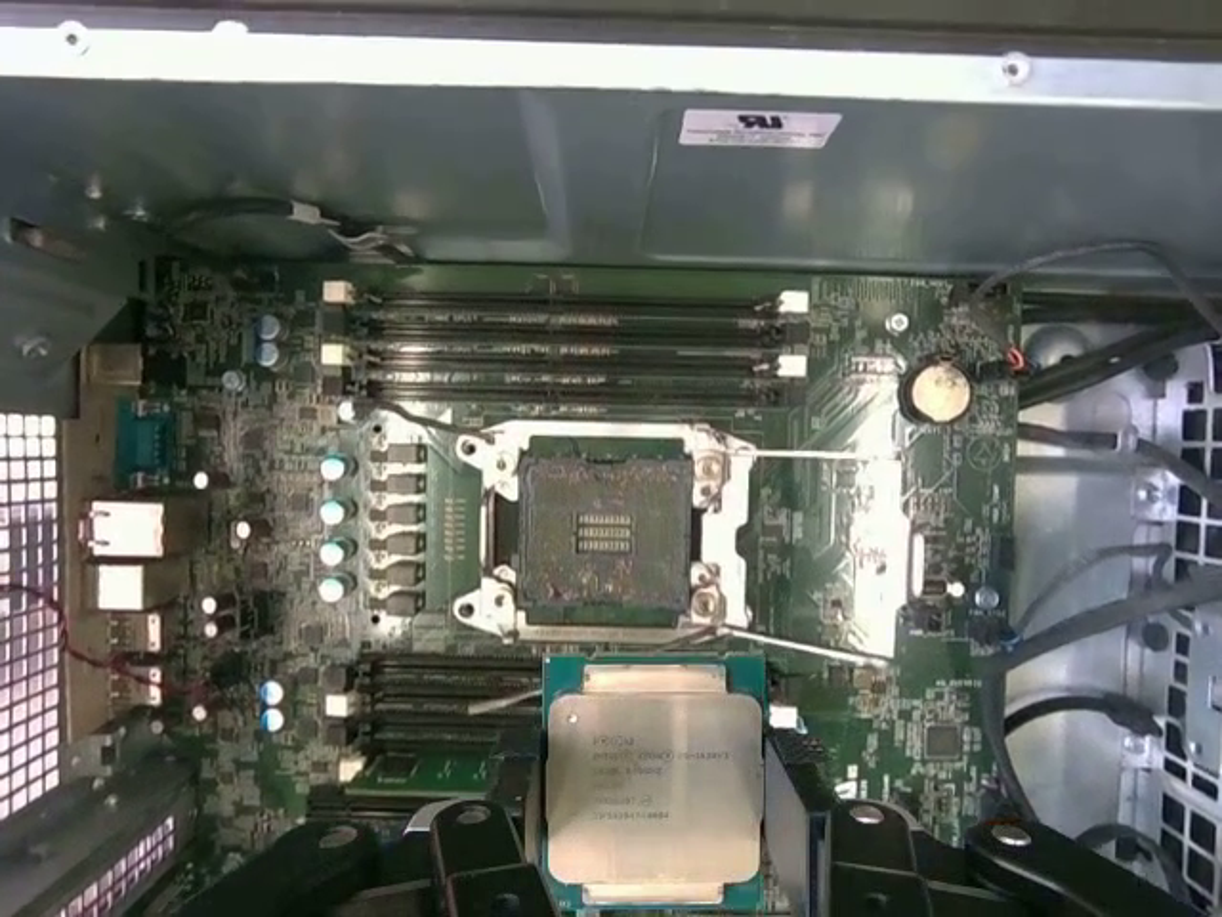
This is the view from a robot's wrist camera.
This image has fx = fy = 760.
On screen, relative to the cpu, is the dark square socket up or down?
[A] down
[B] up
[B]

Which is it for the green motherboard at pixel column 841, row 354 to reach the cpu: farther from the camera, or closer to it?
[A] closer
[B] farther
[A]

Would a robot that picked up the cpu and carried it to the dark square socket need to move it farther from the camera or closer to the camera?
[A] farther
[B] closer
[A]

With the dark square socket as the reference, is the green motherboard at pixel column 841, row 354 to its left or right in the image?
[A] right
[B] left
[A]

